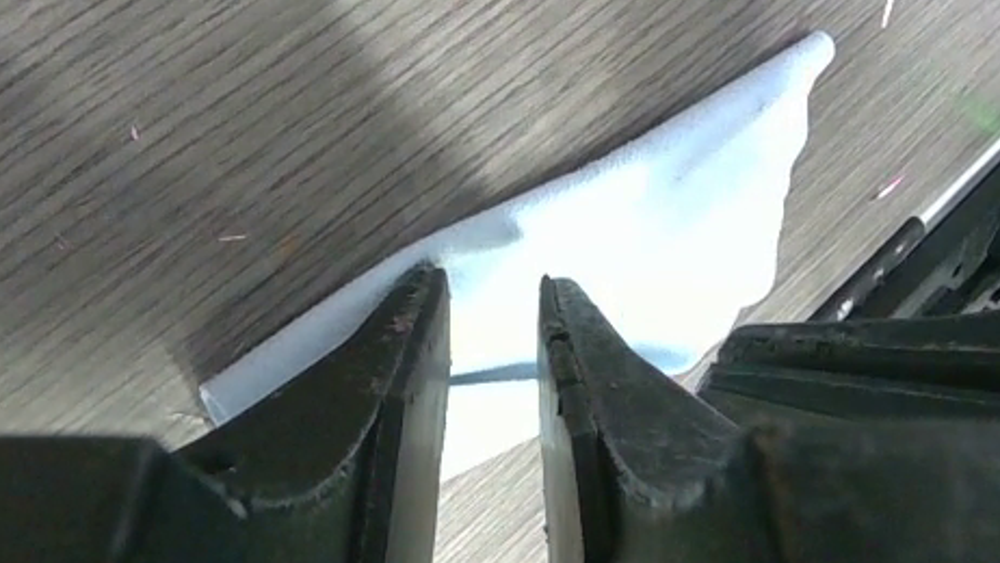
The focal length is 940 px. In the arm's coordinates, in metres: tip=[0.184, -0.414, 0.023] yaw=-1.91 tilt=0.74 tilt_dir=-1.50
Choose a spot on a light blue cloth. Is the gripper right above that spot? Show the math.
Light blue cloth: at (652, 226)
Where the gripper would land: (467, 269)
Gap right in the picture ≈ 0.045 m
Gap up in the picture ≈ -0.013 m, ignoring height (the point only appears above the landing spot because of the viewpoint)
Picture right, in the arm's axes = (cos(yaw), sin(yaw)) = (cos(-1.91), sin(-1.91)) = (-0.333, -0.943)
Picture up, in the arm's axes = (-sin(yaw), cos(yaw)) = (0.943, -0.333)
Move = gap right * picture right + gap up * picture up = 0.045 * (-0.333, -0.943) + (-0.013) * (0.943, -0.333) = (-0.027, -0.038) m
New position = tip + move = (0.184, -0.414) + (-0.027, -0.038) = (0.157, -0.452) m
Distance to move = sqrt((-0.027)^2 + (-0.038)^2) = 0.047 m
Lined up (within 0.02 m)? 0.047 >= 0.02, so no
